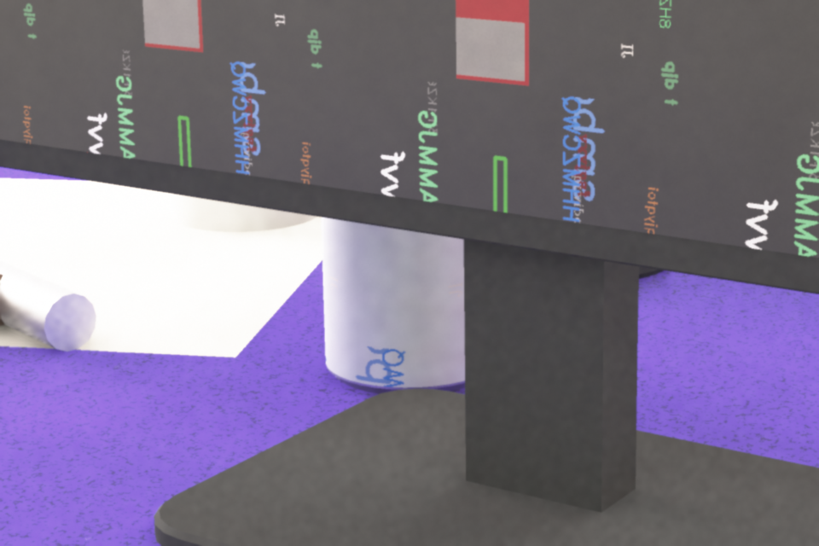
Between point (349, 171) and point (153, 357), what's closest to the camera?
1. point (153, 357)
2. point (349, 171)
2
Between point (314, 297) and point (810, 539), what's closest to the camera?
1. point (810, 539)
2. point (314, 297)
1
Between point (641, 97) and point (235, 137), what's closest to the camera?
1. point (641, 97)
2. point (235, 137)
1
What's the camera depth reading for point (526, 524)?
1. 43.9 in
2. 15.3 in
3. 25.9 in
3
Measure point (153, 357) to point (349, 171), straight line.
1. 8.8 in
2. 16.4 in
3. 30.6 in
1
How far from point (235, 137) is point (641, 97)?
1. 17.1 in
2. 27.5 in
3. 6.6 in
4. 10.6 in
3
